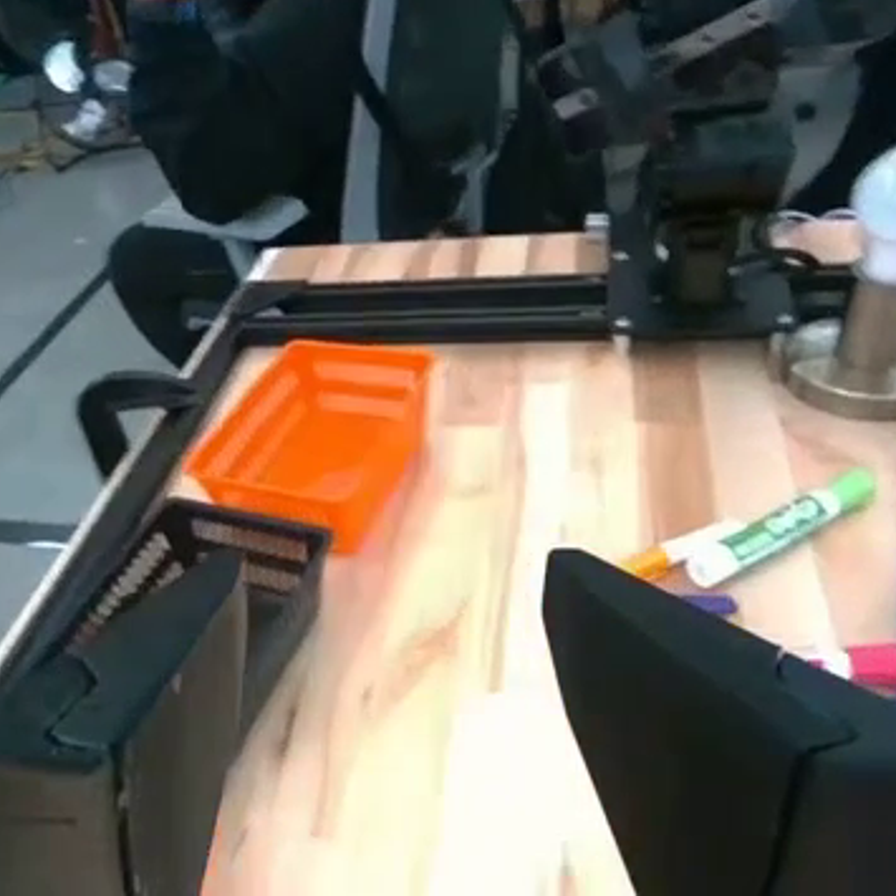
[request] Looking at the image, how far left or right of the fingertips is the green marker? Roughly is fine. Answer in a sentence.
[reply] The arm's lateral step to align the jaws with the green marker is 8 inches right.
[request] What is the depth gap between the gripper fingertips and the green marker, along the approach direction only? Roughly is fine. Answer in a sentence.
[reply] To be level with the green marker, the gripper must still advance 11 inches.
